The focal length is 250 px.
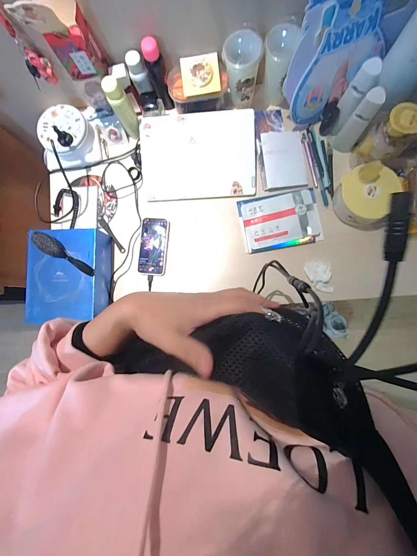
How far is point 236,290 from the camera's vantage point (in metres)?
0.285

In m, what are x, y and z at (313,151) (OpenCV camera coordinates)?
(0.279, -0.336, 0.672)

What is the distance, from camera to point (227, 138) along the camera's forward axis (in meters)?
0.658

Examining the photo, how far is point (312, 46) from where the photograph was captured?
527 millimetres

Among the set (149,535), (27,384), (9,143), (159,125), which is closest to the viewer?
(149,535)

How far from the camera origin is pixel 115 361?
0.301 m

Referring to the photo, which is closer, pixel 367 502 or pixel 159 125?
pixel 367 502

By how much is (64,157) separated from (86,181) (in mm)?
77

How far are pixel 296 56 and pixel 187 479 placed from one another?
73.1 cm

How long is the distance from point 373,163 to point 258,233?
11.34 inches

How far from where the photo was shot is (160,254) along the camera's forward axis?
2.226ft

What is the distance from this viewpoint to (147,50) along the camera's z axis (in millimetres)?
566

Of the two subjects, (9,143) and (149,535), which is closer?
(149,535)

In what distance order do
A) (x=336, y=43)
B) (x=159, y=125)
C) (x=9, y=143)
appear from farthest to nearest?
(x=9, y=143)
(x=159, y=125)
(x=336, y=43)

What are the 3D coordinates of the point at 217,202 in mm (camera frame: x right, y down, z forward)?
(28, -222, 744)

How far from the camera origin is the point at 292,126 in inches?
26.82

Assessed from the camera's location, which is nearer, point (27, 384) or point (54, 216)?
point (27, 384)

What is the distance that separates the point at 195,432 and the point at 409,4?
2.762 feet

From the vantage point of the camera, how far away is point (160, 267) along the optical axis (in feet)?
2.222

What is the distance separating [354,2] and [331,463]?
2.438 ft

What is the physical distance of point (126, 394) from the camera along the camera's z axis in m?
0.206

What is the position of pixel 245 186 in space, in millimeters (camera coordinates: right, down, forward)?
(96, -240, 668)

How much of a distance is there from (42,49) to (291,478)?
88.8cm
